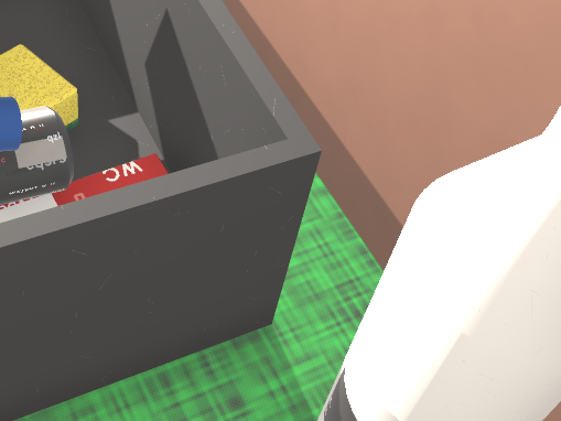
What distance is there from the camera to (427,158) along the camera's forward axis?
3.445 ft

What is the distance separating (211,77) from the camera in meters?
0.506

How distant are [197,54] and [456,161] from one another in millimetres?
545

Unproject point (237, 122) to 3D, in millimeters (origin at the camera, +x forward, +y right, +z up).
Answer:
(490, -24, 48)

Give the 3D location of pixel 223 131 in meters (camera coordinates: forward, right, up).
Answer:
(0.514, -0.033, 0.045)

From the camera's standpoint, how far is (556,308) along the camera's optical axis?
0.983 feet

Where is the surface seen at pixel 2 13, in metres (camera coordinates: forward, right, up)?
(0.699, -0.219, 0.155)

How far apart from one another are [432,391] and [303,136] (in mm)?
150

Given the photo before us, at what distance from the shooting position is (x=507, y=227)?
11.67 inches

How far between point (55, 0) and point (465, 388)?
515 mm

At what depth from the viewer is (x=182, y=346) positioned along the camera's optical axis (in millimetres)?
534

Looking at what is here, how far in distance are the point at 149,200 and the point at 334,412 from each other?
0.137 metres

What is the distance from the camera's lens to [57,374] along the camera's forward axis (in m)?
0.488

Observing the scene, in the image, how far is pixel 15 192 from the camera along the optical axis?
1.709 feet

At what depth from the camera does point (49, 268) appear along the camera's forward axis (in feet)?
1.328

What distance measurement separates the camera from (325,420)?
1.480 ft
